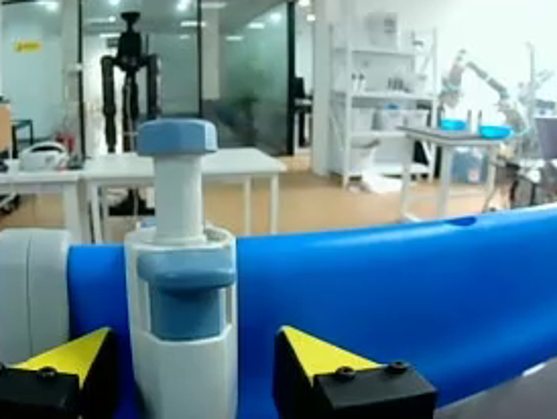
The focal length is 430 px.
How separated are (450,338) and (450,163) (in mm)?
3000

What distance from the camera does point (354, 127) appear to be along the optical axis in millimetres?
4494

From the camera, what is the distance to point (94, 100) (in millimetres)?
5143

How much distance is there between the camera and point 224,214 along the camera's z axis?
11.413 feet

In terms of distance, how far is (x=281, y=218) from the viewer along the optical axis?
345.9 centimetres

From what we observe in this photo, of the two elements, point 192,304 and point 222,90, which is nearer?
point 192,304

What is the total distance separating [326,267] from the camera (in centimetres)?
12.7

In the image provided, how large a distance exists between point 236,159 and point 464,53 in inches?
64.13

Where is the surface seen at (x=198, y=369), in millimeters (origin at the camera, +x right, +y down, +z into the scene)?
(-15, 33, 84)

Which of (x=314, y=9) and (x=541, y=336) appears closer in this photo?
(x=541, y=336)

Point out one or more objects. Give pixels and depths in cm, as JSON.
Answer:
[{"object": "stand", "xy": [438, 295], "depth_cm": 13.9}]

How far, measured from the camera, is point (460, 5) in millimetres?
4667

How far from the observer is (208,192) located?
4070 mm

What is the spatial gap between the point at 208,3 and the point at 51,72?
7.536ft

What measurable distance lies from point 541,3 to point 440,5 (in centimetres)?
142.1

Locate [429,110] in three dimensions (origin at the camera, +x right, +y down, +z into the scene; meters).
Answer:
(1.802, -1.096, 4.753)

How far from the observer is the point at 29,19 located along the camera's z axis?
15.069ft

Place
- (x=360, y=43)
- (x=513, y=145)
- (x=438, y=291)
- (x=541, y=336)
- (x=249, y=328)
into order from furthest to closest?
(x=360, y=43) → (x=513, y=145) → (x=541, y=336) → (x=438, y=291) → (x=249, y=328)
